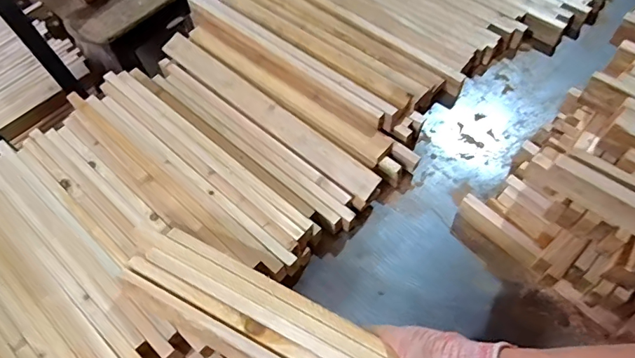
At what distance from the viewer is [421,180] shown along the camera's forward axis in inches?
32.12

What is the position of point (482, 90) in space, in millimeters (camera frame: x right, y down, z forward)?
(334, -178, 910)

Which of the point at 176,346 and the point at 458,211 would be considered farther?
the point at 458,211

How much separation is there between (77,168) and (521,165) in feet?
2.497

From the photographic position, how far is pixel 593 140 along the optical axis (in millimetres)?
613

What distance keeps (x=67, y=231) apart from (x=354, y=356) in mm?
487

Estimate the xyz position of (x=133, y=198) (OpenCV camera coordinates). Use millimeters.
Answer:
(-298, 31, 730)

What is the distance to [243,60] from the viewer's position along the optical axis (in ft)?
2.937

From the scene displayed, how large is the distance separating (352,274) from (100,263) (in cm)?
38.9

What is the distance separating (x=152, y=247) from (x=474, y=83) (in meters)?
0.686

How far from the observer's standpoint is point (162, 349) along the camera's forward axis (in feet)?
2.016

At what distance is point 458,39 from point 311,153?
395 mm

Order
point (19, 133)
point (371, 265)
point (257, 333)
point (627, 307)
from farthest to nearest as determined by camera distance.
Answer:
point (19, 133) → point (371, 265) → point (627, 307) → point (257, 333)

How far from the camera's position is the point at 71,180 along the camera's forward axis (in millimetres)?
753

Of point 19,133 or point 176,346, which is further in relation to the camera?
point 19,133

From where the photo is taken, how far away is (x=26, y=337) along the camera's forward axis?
630 millimetres

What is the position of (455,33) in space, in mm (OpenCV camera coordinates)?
(282, -296, 916)

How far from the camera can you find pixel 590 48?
0.974 m

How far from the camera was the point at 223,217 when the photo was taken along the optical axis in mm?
706

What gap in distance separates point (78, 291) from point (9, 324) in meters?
0.103

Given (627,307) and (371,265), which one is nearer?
(627,307)

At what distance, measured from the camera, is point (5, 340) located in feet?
2.065

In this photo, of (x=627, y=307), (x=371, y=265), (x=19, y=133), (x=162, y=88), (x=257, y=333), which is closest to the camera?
(x=257, y=333)
